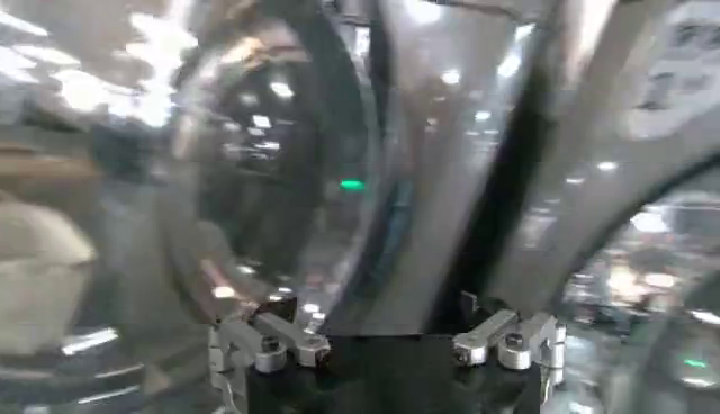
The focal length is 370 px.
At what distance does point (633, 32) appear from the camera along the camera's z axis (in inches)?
14.81

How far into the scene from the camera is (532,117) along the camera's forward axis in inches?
18.27

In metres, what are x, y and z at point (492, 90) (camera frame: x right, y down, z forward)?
(0.164, -0.159, 0.478)

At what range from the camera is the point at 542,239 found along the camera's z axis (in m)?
0.42

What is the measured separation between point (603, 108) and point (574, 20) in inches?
4.68

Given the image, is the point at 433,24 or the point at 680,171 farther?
the point at 433,24

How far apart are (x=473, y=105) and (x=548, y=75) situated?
0.302ft

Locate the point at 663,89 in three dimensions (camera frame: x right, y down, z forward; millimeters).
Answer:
(296, -124, 365)

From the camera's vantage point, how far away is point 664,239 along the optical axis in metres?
0.36

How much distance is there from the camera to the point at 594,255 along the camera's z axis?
38.7cm

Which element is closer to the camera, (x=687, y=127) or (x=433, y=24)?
(x=687, y=127)

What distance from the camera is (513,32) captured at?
1.514 ft

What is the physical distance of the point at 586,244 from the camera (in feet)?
1.28

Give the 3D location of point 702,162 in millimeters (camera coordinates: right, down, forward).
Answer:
(317, -48, 345)

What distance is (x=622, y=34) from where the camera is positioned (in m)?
0.38

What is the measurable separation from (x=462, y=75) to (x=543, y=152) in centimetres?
14.0

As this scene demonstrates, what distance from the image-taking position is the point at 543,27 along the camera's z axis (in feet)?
1.48

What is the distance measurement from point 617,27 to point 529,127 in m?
0.13

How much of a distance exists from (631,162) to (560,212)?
0.269ft

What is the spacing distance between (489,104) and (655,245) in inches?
9.58
